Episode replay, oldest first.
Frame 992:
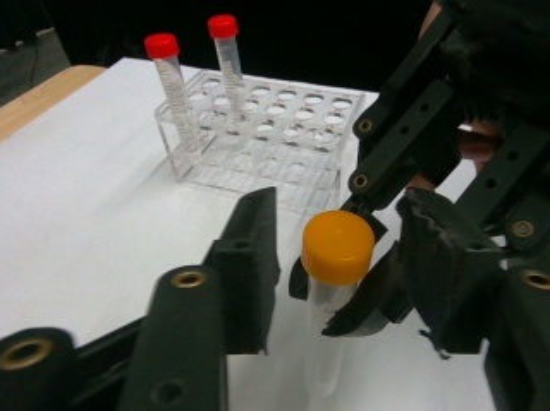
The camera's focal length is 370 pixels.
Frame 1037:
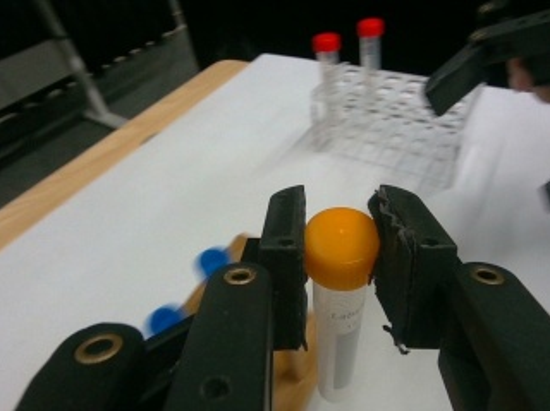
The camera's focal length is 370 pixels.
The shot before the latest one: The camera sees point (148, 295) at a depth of 26.9 cm.
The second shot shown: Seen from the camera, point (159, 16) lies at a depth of 239.3 cm.
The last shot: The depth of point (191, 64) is 214.0 cm.
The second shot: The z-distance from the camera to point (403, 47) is 99.8 cm.
